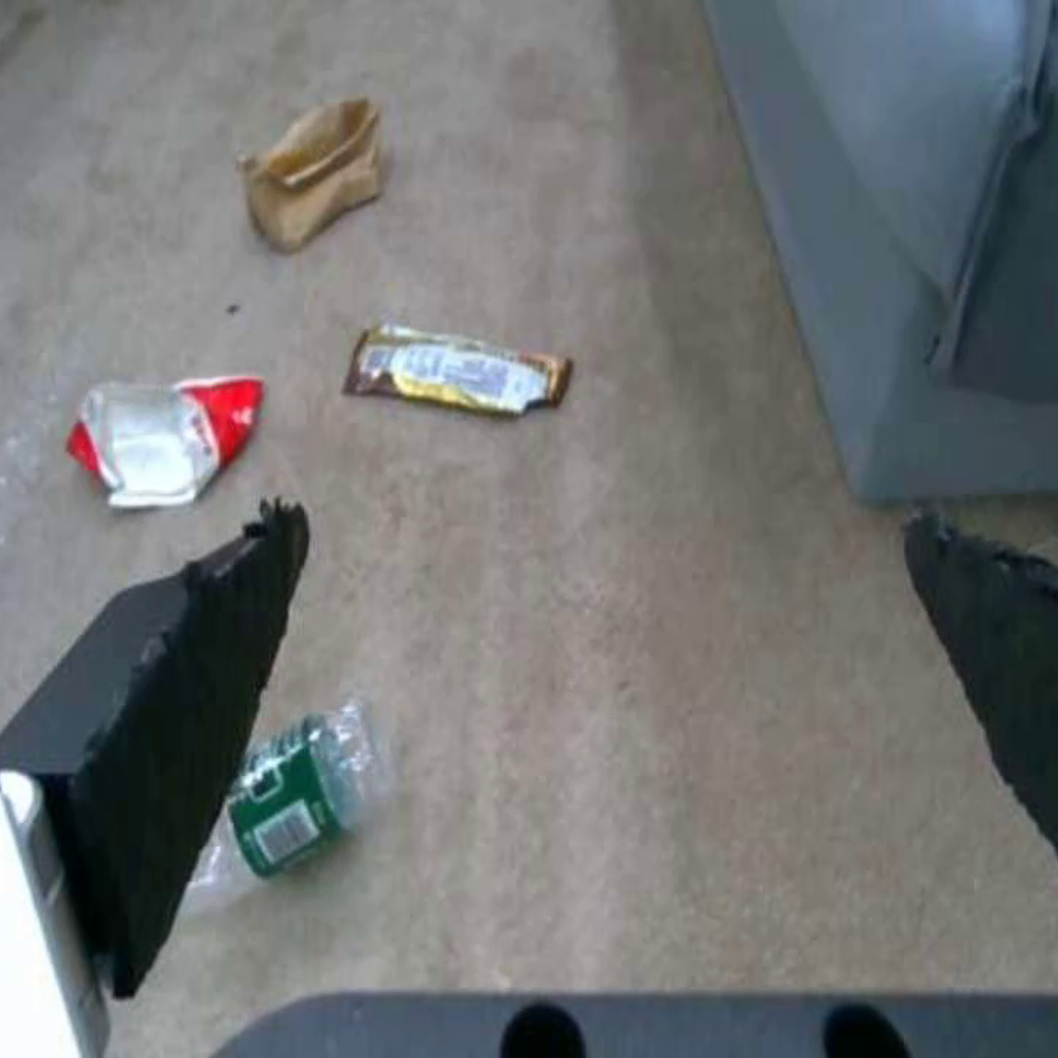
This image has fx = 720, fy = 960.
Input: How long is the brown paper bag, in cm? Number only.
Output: 16.4
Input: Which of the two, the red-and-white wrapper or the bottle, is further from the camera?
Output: red-and-white wrapper
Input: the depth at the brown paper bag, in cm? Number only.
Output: 80.1
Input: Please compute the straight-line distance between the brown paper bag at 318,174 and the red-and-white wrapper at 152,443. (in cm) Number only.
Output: 32.1
